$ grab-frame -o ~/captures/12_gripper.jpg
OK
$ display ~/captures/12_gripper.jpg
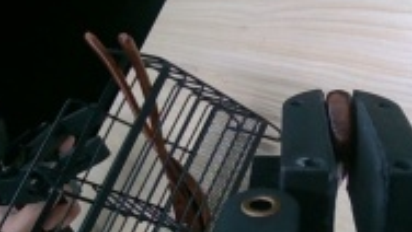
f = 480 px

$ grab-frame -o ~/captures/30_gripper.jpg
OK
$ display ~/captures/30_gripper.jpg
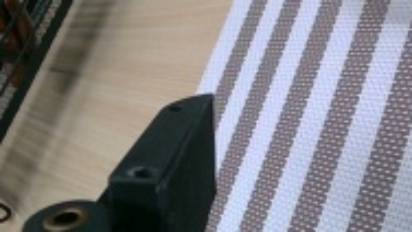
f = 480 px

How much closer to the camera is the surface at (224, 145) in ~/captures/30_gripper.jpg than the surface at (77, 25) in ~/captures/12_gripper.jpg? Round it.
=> 106 centimetres
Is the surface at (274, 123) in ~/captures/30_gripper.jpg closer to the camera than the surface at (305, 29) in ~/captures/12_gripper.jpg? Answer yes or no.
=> yes
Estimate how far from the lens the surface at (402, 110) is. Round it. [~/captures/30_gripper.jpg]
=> ~14 centimetres
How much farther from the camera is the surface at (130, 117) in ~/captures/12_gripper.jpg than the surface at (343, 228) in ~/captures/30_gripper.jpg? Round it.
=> 50 centimetres
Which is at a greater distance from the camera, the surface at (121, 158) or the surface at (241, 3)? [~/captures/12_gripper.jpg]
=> the surface at (241, 3)
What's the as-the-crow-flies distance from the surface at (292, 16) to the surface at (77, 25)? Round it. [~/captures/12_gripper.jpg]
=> ~90 centimetres
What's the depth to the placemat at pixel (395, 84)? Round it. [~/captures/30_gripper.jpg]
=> ~15 centimetres
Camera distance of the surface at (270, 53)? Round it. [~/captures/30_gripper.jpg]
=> ~20 centimetres
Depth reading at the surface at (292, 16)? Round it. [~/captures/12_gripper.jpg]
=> ~46 centimetres
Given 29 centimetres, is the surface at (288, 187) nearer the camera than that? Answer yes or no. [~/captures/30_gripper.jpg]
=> yes
